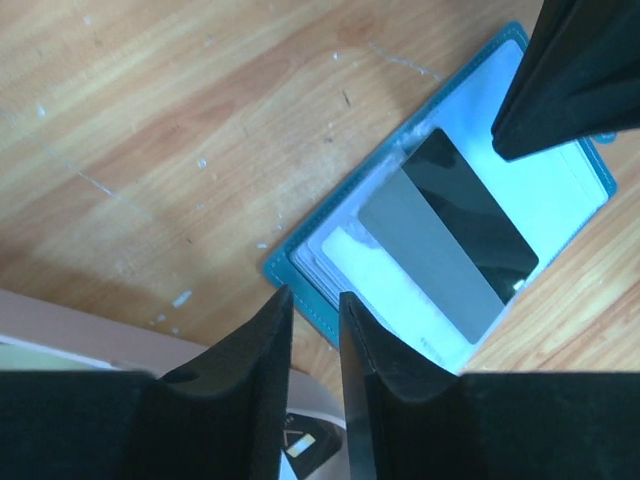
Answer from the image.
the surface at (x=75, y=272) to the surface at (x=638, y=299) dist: 28.7 cm.
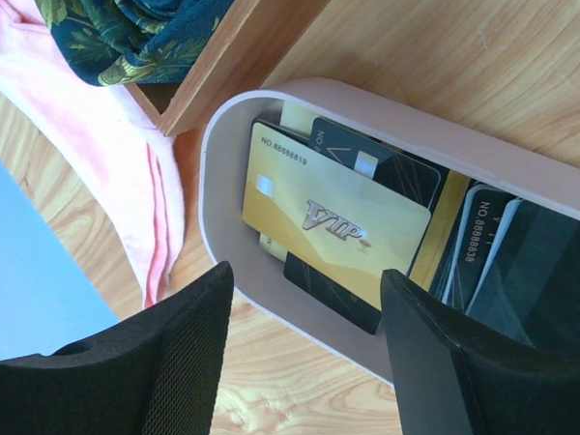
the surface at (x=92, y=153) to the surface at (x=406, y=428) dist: 24.4 cm.
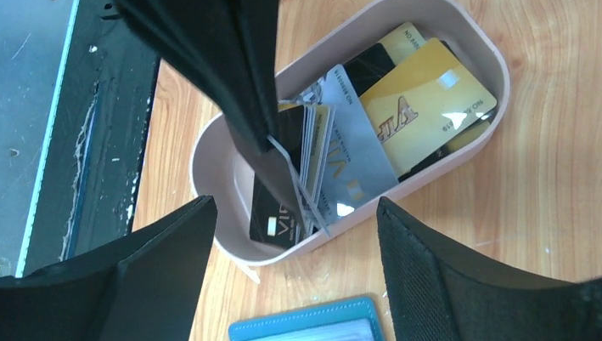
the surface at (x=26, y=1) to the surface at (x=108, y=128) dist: 22.7 cm.
